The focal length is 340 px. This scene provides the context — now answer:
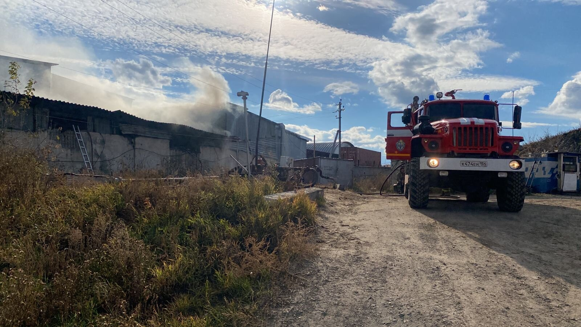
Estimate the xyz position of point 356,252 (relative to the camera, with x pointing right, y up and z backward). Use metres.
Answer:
(0.95, -1.29, -4.94)

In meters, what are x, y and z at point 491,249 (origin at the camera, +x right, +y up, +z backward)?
(2.93, -1.26, -4.97)

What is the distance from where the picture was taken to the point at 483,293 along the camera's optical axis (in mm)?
3668

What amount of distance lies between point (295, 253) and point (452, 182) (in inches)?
203

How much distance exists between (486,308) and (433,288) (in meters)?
0.55

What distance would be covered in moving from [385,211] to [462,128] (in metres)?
2.50

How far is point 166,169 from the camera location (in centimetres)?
1307

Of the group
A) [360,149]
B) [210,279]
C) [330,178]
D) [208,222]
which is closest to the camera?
[210,279]

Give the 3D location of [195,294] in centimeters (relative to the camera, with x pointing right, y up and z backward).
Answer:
(-106, -147, -382)

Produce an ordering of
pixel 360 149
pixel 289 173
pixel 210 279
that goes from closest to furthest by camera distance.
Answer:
pixel 210 279
pixel 289 173
pixel 360 149

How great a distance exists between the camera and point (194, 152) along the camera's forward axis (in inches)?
791

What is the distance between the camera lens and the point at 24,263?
12.6 ft

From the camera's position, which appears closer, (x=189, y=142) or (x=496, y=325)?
(x=496, y=325)

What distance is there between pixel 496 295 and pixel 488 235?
7.70 feet

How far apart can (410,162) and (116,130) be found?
1355 centimetres

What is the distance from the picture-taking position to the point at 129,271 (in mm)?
3893

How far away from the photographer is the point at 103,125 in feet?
50.4

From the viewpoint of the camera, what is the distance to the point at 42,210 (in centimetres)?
492

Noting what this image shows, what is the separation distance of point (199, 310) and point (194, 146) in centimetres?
1747

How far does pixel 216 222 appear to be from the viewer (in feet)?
16.8

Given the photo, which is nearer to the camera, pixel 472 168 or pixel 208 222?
pixel 208 222

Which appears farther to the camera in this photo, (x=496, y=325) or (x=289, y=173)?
(x=289, y=173)

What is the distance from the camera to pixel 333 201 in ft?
29.9
